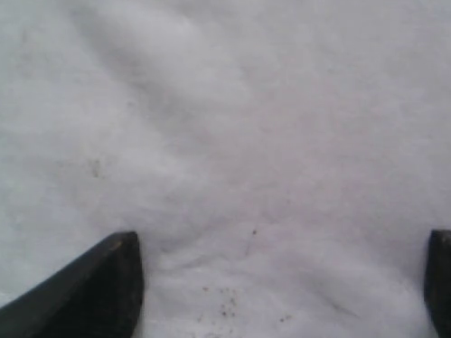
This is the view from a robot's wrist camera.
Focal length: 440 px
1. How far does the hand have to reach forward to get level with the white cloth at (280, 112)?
0.9cm.
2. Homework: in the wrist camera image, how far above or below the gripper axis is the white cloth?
4.0cm up.
